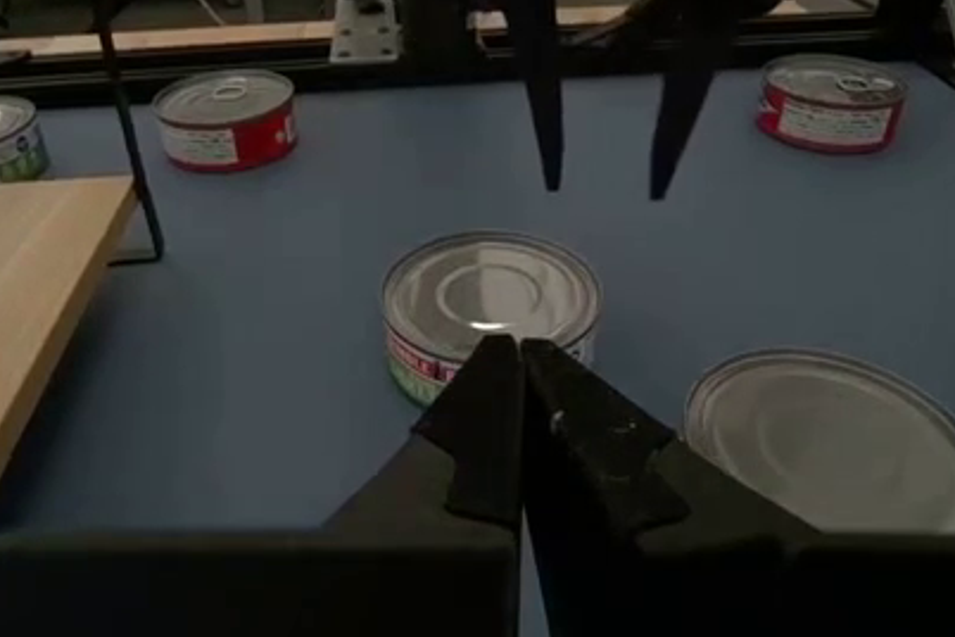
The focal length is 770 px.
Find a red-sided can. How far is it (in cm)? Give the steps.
Location: (830, 103)
Edges: (763, 93), (902, 116)
Span in pixels = sqrt((902 - 763)^2 + (116 - 93)^2) = 141 px
Real span ≈ 8.0 cm
Depth = focal length * real span / span in pixels = 770 * 8.0 / 141 = 43.7 cm
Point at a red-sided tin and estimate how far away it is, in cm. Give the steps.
Location: (224, 110)
Edges: (157, 121), (293, 121)
Span in pixels = 293 - 157 = 136 px
Real span ≈ 7.8 cm
Depth = focal length * real span / span in pixels = 770 * 7.8 / 136 = 44.2 cm
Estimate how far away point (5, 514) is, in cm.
25.3
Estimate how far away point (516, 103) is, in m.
0.537
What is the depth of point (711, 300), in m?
0.344
